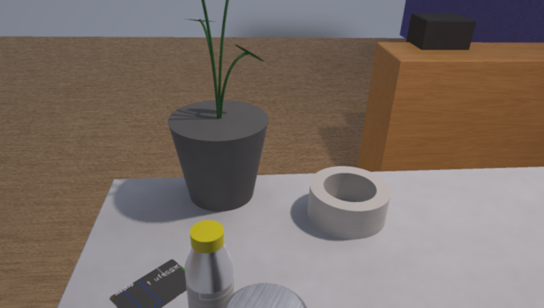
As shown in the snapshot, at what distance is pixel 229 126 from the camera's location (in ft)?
1.839

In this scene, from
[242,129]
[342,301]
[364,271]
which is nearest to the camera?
[342,301]

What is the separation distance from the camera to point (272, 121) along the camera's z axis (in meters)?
2.747

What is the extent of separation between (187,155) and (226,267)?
22.1cm

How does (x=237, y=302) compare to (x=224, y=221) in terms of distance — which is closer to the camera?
(x=237, y=302)

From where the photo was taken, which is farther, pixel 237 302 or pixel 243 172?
pixel 243 172

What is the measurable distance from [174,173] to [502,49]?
1.643 meters

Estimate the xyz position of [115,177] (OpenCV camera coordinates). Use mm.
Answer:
(-804, 120, 2091)

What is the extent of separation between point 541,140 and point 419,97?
637 millimetres

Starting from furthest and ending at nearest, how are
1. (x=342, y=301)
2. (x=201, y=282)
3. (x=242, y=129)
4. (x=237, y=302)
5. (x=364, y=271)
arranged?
(x=242, y=129), (x=364, y=271), (x=342, y=301), (x=201, y=282), (x=237, y=302)

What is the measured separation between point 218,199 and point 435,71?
126.8 cm

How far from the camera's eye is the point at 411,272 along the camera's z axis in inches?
19.91

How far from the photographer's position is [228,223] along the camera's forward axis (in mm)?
579

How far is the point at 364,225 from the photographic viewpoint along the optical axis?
0.547 metres

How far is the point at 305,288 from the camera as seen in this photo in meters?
0.479

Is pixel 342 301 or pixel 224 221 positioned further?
pixel 224 221

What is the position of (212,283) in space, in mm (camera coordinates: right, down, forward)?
(-53, 115, 361)

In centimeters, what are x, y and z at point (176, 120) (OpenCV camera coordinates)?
(-13.5, -4.7, 57.2)

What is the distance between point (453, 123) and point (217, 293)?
156.4cm

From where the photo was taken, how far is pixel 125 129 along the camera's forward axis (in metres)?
2.583

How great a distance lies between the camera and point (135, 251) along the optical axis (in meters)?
0.524

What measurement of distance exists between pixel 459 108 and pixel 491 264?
4.182 ft

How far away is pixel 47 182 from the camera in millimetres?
2032
